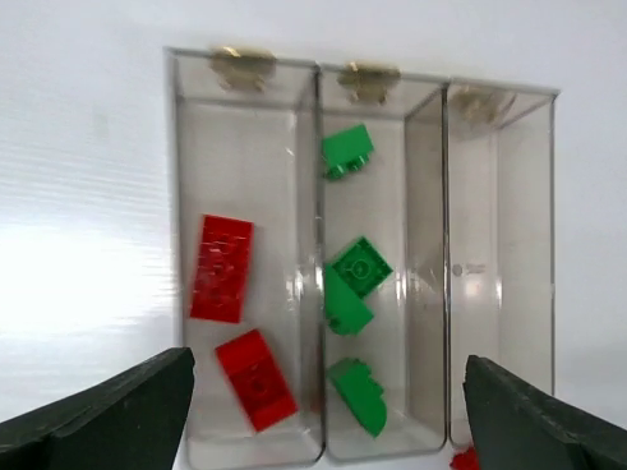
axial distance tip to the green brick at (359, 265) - 152mm
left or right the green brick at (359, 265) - right
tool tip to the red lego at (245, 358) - 170mm
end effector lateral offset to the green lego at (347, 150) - right by 6mm
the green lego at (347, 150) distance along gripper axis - 195mm
